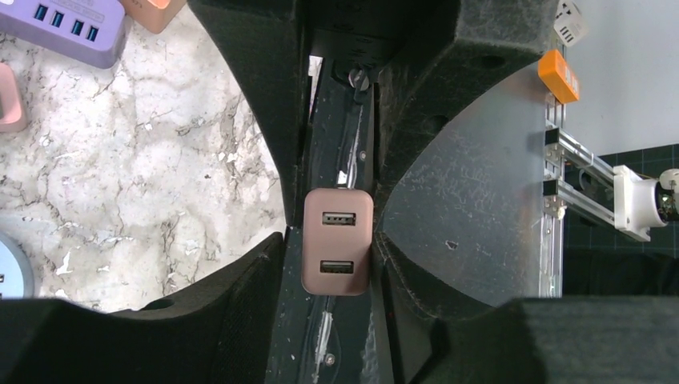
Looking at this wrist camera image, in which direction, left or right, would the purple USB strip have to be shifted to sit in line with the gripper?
right

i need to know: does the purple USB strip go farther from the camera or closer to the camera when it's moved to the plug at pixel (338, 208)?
closer

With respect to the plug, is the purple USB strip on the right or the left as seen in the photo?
left

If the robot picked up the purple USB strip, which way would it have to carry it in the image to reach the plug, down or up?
down

